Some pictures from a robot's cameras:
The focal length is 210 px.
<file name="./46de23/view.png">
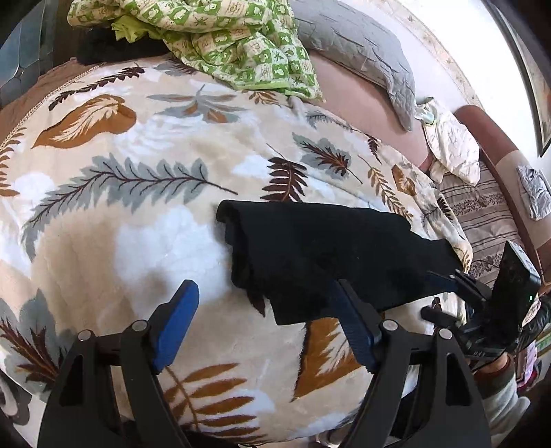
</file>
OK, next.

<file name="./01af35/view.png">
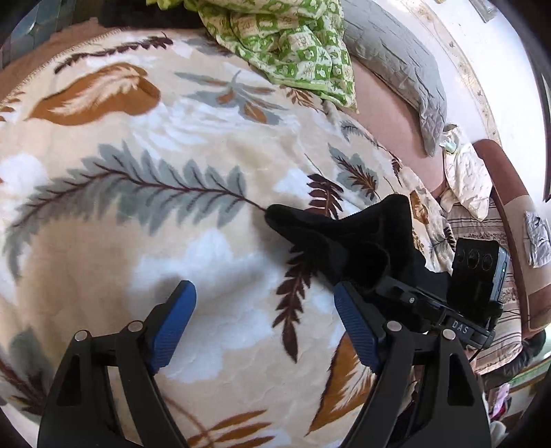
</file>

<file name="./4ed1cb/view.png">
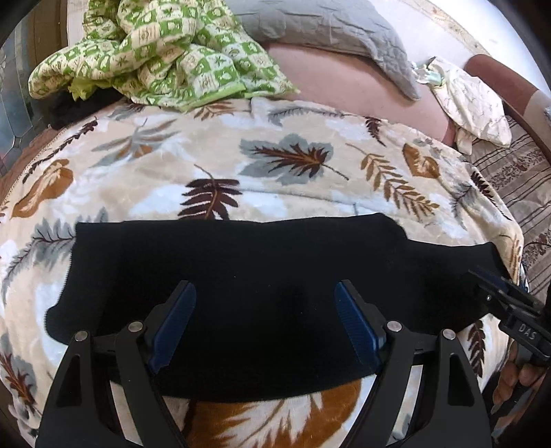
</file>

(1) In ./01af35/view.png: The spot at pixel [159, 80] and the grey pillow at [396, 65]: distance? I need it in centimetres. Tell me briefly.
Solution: Somewhere around 55.4 cm.
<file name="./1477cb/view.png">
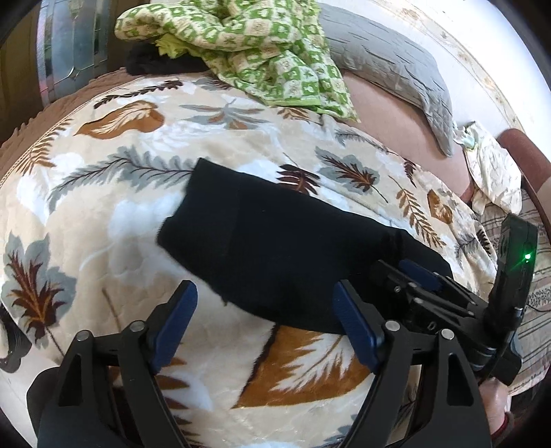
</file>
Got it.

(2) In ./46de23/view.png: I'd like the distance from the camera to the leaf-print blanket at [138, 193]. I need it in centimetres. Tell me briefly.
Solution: 16.8 cm.
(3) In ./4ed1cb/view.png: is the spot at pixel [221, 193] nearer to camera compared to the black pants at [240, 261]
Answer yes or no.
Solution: no
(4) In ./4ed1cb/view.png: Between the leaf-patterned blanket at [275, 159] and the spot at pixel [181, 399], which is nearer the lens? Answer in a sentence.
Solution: The spot at pixel [181, 399] is closer to the camera.
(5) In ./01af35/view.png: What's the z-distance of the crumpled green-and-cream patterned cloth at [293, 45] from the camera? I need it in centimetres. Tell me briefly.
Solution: Somewhere near 28.6 cm.
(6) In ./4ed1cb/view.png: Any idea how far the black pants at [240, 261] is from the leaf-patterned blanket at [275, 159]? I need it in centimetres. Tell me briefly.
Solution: ~17.3 cm
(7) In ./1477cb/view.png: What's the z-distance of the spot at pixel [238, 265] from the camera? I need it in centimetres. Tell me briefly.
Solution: 16.5 cm from the camera.
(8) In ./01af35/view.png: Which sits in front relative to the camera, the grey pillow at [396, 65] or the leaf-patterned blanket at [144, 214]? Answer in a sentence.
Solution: I'd say the leaf-patterned blanket.
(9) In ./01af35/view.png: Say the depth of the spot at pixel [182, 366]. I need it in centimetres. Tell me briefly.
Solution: About 10.1 cm.
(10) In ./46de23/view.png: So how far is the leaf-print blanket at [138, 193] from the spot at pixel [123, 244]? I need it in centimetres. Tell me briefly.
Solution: roughly 5.4 cm
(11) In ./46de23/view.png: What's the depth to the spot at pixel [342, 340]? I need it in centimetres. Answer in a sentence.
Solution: I'd estimate 18.3 cm.
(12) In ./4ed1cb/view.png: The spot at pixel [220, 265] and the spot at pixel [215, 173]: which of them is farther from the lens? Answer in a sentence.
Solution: That's the spot at pixel [215, 173].
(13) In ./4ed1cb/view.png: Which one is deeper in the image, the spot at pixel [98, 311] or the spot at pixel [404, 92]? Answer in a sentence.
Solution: That would be the spot at pixel [404, 92].
